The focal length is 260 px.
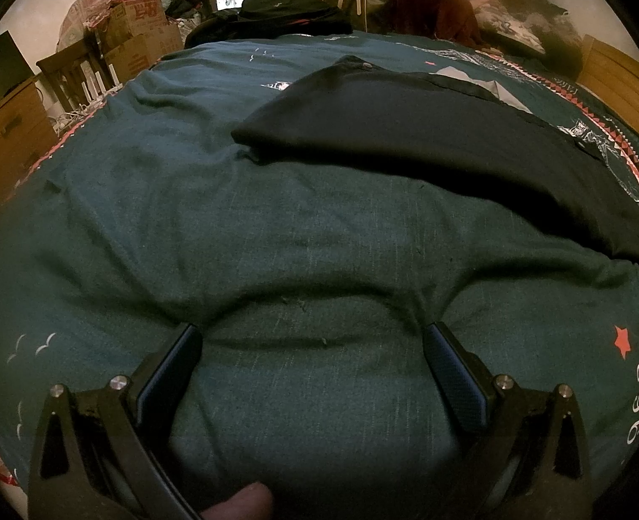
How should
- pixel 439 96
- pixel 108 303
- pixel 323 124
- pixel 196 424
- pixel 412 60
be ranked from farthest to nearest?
1. pixel 412 60
2. pixel 439 96
3. pixel 323 124
4. pixel 108 303
5. pixel 196 424

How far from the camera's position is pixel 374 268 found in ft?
0.337

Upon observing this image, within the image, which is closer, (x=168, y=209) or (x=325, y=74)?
(x=168, y=209)

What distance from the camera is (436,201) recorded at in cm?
12.1

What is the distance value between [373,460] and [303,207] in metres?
0.106

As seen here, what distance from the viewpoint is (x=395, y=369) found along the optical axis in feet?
0.277

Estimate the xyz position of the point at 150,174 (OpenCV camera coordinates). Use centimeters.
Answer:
(-10.8, -5.5, 13.5)

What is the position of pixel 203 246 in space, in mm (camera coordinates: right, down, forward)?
(-50, -6, 105)

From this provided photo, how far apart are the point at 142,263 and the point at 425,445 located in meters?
0.136

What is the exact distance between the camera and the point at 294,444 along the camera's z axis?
68 mm

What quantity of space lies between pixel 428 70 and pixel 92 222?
1.663ft

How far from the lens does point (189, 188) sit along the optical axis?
0.126 metres

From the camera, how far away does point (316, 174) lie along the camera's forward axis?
13.0 centimetres

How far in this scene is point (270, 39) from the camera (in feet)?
1.801

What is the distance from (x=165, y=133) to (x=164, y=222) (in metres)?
0.112

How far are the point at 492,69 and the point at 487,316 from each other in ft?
2.739

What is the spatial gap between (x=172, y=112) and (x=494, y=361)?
30.8 cm

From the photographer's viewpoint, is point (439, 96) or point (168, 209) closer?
point (168, 209)

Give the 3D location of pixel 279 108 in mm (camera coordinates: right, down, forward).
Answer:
(-26, -102, 153)

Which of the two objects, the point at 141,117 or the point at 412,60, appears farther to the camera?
the point at 412,60

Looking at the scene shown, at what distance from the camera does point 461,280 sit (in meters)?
0.104

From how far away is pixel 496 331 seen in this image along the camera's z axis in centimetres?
9.2

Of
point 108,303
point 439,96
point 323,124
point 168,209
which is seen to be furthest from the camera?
point 439,96
